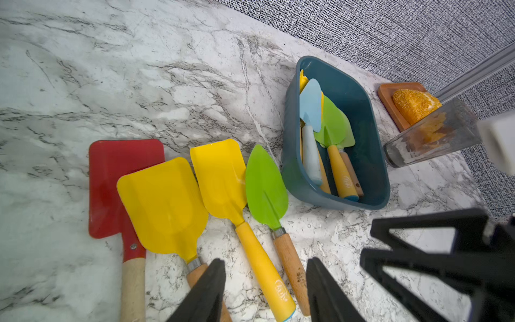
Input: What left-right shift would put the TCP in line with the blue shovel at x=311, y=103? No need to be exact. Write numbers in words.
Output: right nine centimetres
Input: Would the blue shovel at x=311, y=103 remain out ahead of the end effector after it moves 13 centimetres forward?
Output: yes
